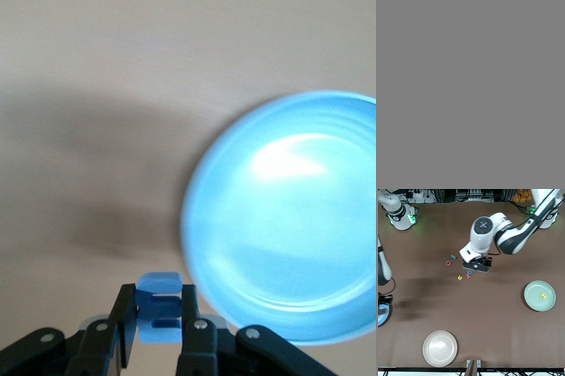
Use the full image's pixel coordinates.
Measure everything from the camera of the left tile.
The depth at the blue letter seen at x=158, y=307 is 14cm.
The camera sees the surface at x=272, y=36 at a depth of 22cm.
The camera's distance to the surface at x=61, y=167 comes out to 23cm.
